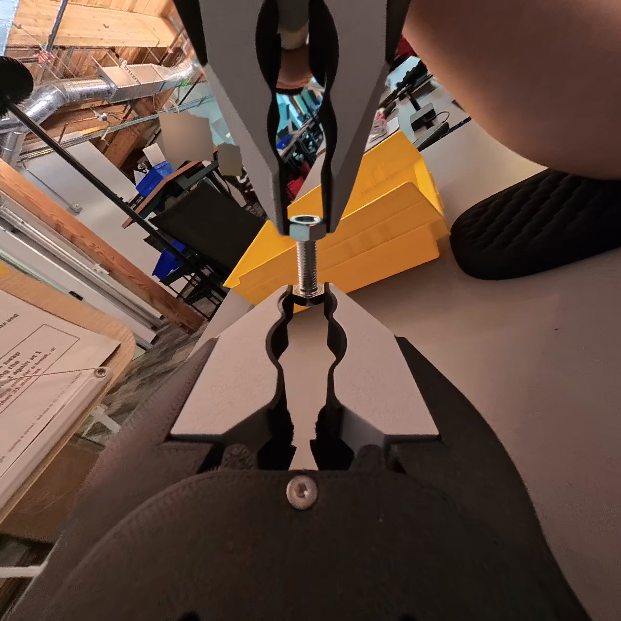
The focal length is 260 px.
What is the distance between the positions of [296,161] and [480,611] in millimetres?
5632

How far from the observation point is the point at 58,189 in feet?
13.342

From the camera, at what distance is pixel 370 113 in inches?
4.04

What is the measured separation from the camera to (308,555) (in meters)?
0.043

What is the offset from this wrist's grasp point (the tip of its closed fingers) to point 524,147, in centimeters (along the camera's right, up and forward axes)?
(17.0, 11.4, 5.4)

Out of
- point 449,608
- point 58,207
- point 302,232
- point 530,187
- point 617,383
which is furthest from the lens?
point 58,207

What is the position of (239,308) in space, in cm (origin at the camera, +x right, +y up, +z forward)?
(-16.0, 0.4, 58.9)

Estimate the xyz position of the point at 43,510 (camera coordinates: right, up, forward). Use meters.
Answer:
(-1.809, -1.355, 1.767)

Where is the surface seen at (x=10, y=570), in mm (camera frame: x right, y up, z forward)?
(-295, -256, 257)

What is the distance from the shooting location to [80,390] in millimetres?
275

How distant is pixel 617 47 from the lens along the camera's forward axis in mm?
150

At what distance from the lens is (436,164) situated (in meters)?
0.479

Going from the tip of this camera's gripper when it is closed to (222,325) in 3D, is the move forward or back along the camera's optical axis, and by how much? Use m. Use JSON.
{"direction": "forward", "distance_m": 0.426}

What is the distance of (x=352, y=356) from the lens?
8.7 cm

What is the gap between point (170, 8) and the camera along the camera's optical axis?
4385 mm

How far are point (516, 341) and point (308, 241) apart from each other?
0.176 metres

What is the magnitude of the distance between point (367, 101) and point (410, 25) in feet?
0.484

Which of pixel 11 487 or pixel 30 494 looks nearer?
pixel 11 487

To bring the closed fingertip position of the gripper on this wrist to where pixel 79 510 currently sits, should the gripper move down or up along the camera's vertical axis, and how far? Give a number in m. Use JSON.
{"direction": "down", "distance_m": 0.053}

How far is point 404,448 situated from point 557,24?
0.250 metres

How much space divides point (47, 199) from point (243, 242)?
2.456 metres

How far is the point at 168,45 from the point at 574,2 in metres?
6.560

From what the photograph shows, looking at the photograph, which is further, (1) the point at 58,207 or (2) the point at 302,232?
(1) the point at 58,207

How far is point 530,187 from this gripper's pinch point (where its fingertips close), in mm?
270

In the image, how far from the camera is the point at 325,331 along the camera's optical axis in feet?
1.102

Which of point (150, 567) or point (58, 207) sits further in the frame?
point (58, 207)

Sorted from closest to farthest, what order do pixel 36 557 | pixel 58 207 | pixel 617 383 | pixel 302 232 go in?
1. pixel 302 232
2. pixel 617 383
3. pixel 36 557
4. pixel 58 207
